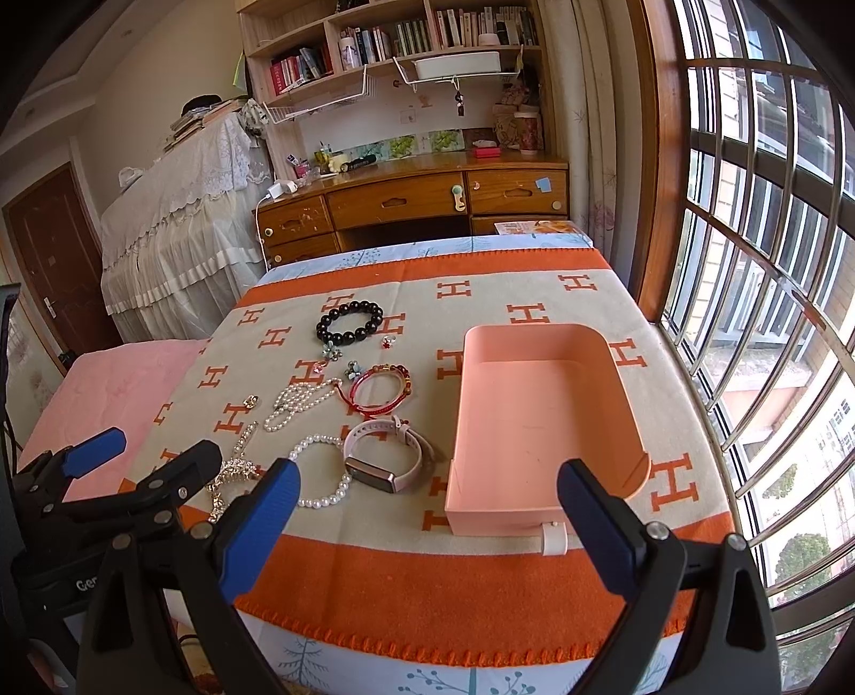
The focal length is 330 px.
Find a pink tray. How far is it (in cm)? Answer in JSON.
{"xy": [541, 389], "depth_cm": 28.7}
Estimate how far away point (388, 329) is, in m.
0.399
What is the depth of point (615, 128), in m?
0.644
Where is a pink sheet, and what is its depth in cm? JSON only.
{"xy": [147, 372], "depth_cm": 70.3}
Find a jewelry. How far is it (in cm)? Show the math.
Pixel: (369, 307)
Edges: (316, 335), (382, 311)
Size in pixels = sqrt((382 - 316)^2 + (335 - 311)^2) = 70 px
Real size: about 9.2 cm
Depth = focal length * real size / size in pixels = 330 * 9.2 / 70 = 43.4 cm
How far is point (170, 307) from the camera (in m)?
1.291
